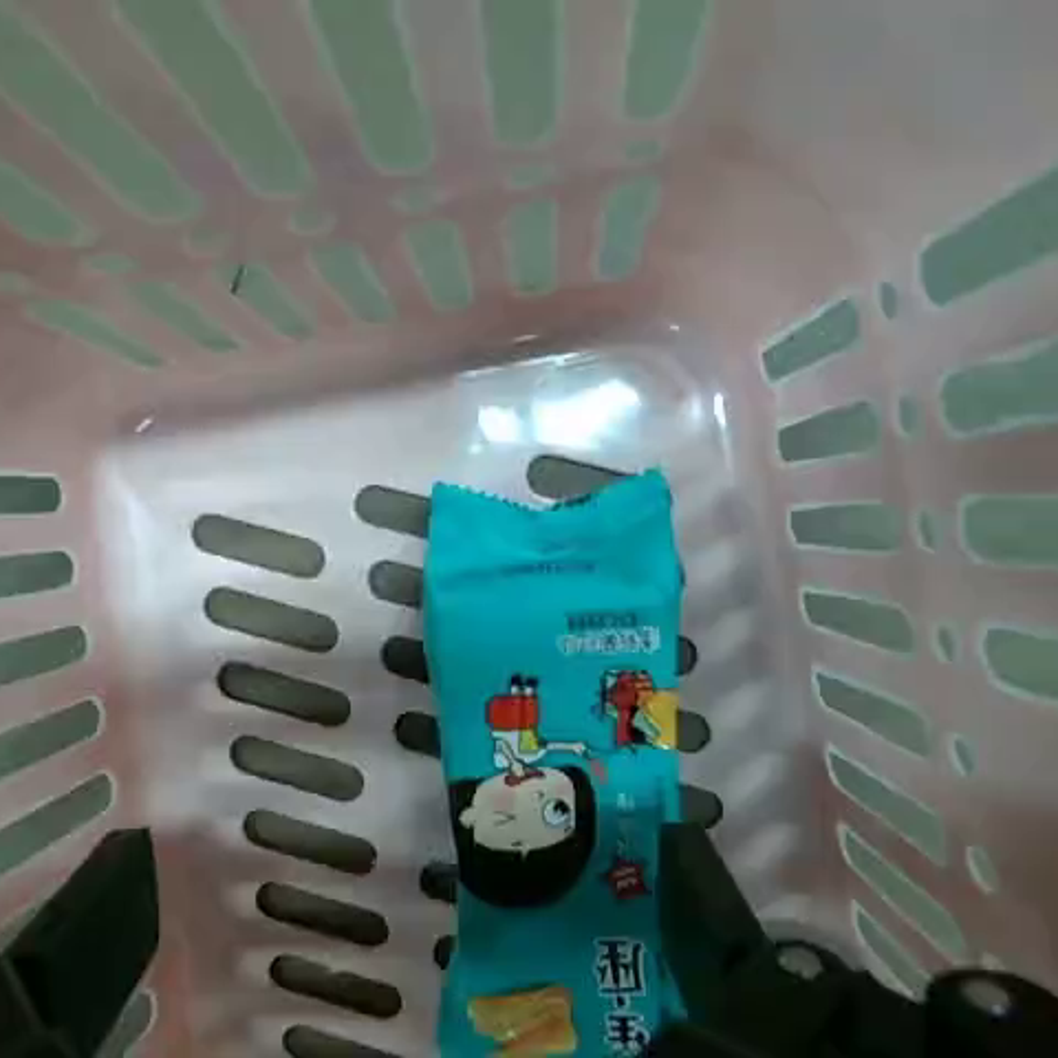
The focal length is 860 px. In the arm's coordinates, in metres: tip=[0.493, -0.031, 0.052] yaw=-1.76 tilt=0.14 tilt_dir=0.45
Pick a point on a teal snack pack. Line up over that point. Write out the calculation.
Teal snack pack: at (556, 748)
Where the gripper would land: (443, 761)
Gap right in the image ≈ 0.026 m
Gap up in the image ≈ 0.012 m
Image right, in the arm's axes = (cos(yaw), sin(yaw)) = (cos(-1.76), sin(-1.76)) = (-0.188, -0.982)
Image up, in the arm's axes = (-sin(yaw), cos(yaw)) = (0.982, -0.188)
Move = gap right · image right + gap up · image up = 0.026 · (-0.188, -0.982) + 0.012 · (0.982, -0.188) = (0.007, -0.028) m
Target = tip + move = (0.493, -0.031) + (0.007, -0.028) = (0.500, -0.059) m
Length of the move = √(0.007² + (-0.028)²) = 0.029 m
Already lined up (within 0.02 m)? 0.029 ≥ 0.02, so no
